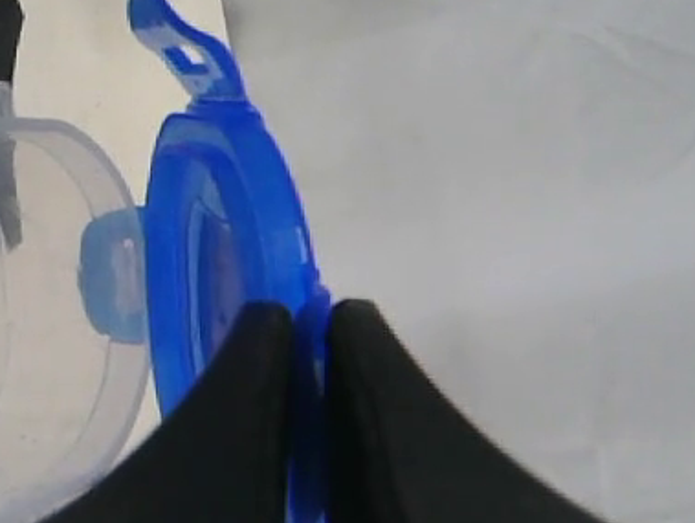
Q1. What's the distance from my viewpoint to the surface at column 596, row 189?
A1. 21.1 in from the camera.

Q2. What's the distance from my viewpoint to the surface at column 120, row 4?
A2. 20.0 in from the camera.

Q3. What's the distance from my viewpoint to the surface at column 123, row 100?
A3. 19.8 in from the camera.

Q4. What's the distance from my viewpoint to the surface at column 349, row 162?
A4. 23.1 in from the camera.

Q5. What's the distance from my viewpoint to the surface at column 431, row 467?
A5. 3.1 in from the camera.

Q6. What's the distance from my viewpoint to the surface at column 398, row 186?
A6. 22.8 in from the camera.

